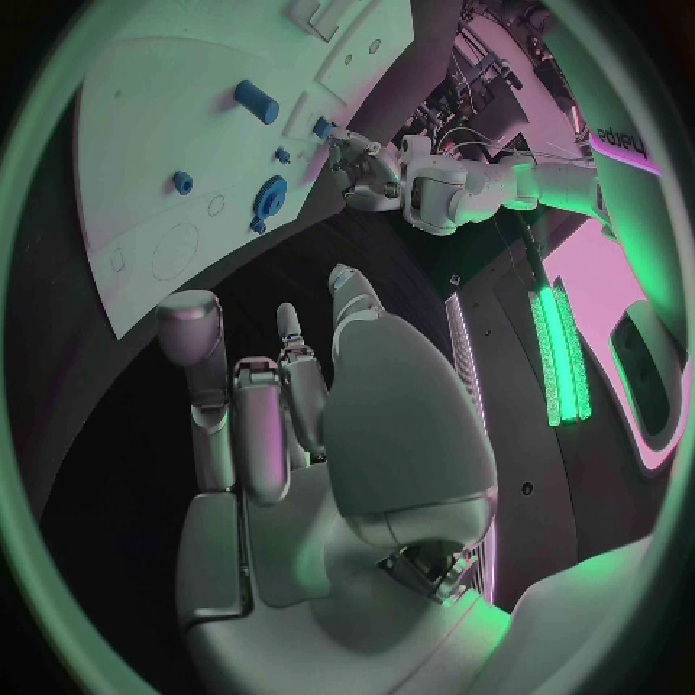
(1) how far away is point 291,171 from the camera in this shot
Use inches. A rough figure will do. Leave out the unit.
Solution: 10
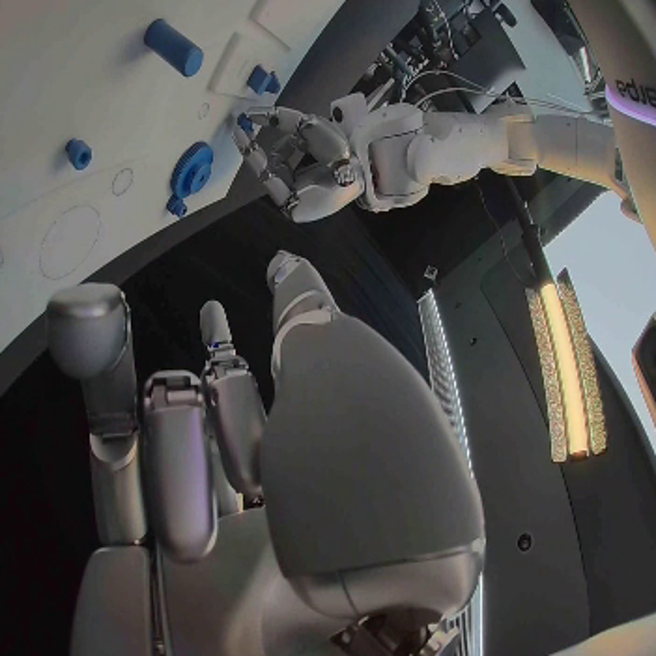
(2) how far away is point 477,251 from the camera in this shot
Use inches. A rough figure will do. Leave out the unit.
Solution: 117
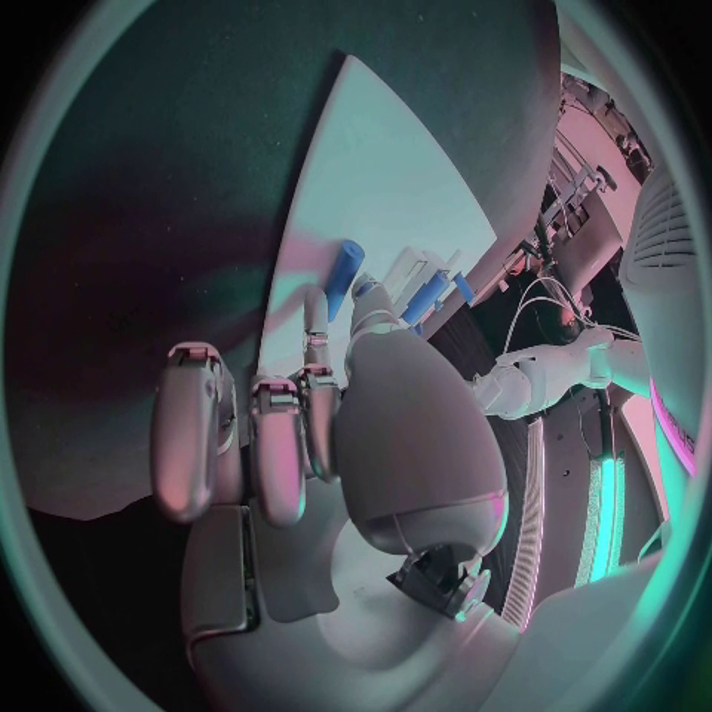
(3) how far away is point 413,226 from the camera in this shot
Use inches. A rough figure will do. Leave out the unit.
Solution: 5
